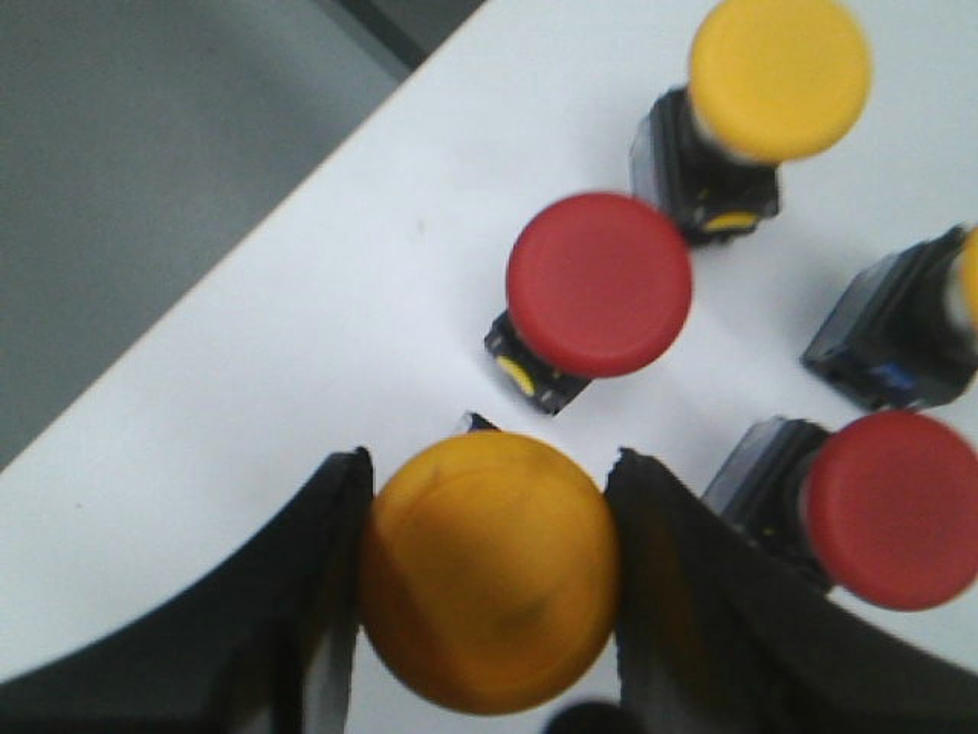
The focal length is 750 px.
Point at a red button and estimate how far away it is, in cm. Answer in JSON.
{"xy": [891, 513], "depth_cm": 14.5}
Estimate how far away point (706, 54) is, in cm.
16.0
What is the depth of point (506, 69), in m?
0.240
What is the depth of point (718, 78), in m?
0.159
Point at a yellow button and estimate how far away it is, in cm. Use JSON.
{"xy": [780, 68], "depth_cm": 15.9}
